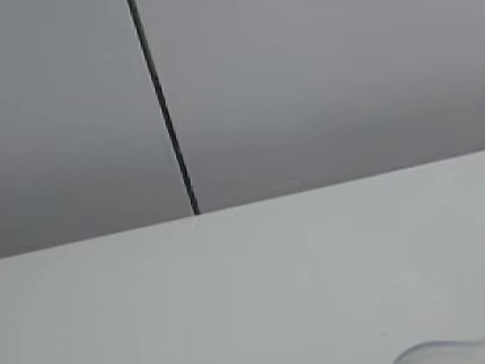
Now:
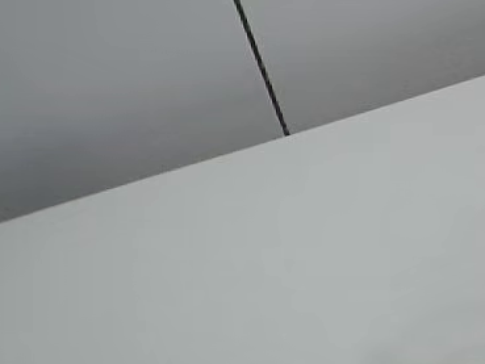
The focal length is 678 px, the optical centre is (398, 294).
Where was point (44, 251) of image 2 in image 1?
out of view
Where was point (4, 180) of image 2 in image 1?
out of view
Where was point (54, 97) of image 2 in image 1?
out of view
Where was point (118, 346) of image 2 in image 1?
out of view
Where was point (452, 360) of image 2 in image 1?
out of view
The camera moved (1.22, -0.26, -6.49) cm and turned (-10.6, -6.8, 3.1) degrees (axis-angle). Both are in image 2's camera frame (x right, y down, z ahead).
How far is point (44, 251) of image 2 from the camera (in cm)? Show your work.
Match in image 1: out of view, so can't triangulate
Estimated depth ≈ 42.3 cm
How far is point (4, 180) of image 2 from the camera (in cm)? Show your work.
Match in image 1: out of view, so can't triangulate
Estimated depth ≈ 48.0 cm
